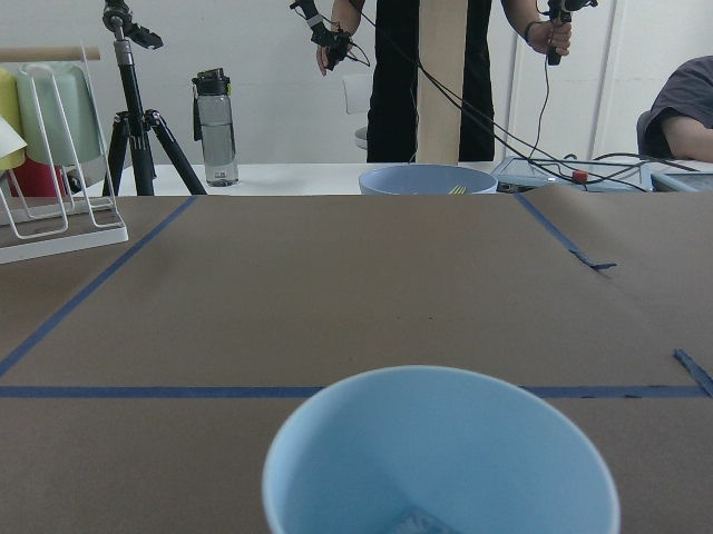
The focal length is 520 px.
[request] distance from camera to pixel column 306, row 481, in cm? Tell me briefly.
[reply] The z-distance from the camera to pixel column 306, row 481 is 14.3 cm.
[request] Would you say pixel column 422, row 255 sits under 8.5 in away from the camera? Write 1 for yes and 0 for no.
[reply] 0
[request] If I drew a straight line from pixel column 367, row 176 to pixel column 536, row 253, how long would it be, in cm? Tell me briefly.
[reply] Pixel column 536, row 253 lies at a distance from pixel column 367, row 176 of about 36.1 cm.
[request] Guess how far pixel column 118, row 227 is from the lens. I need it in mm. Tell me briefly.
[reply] Pixel column 118, row 227 sits 512 mm from the camera.
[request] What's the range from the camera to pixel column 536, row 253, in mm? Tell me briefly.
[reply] In camera coordinates, pixel column 536, row 253 has a depth of 462 mm.
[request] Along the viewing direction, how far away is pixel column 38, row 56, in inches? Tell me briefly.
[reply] The distance from the camera to pixel column 38, row 56 is 18.1 in.
